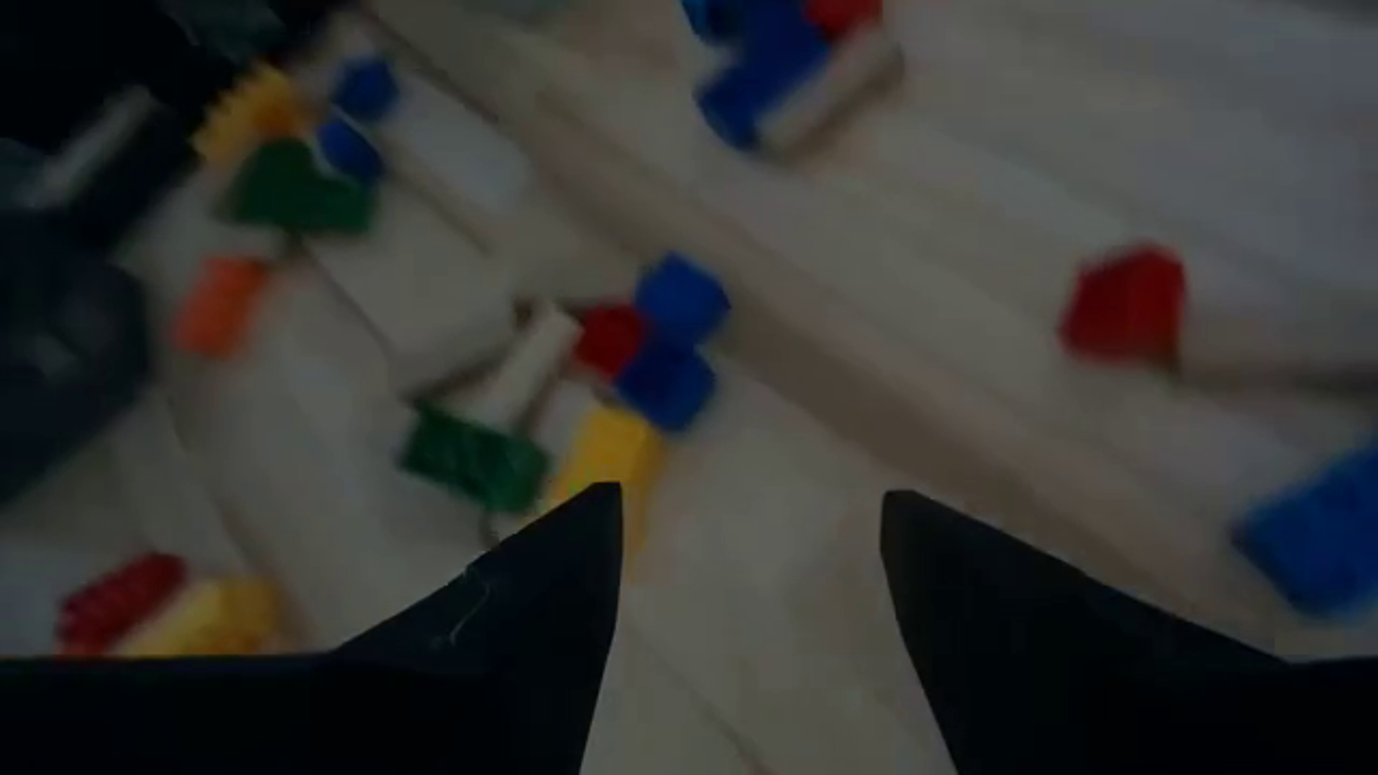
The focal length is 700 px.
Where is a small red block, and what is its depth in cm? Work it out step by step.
Location: (1122, 315)
Edge pixels: (1122, 250), (1122, 358)
Span in pixels = 358 − 250 = 108 px
Real span ≈ 3.8 cm
Distance = focal length × real span / span in pixels = 700 × 3.8 / 108 = 24.6 cm
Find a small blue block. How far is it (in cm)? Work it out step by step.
Location: (668, 379)
Edge pixels: (635, 357), (701, 409)
Span in pixels = √((701 − 635)² + (409 − 357)²) = 84 px
Real span ≈ 3.7 cm
Distance = focal length × real span / span in pixels = 700 × 3.7 / 84 = 30.8 cm
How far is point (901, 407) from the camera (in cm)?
28.3
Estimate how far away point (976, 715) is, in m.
0.079
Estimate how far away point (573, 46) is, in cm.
44.2
